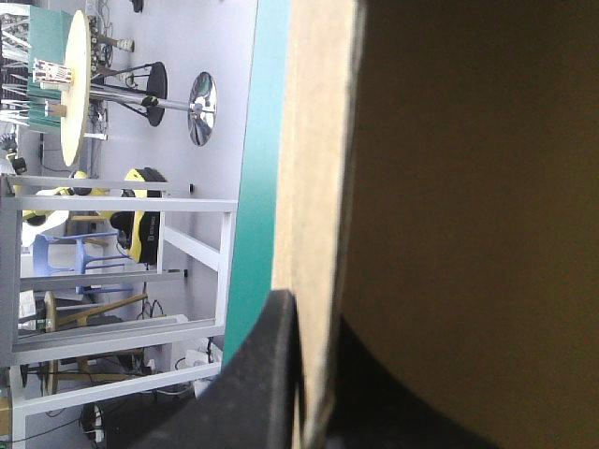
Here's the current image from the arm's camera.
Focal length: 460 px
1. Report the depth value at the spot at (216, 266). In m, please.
2.767
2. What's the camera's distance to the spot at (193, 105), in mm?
3380
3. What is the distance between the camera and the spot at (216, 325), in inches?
102.9
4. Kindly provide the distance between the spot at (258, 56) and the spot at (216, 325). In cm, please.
224.2
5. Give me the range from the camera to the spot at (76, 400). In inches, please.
79.8
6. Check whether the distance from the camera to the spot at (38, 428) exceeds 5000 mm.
No.
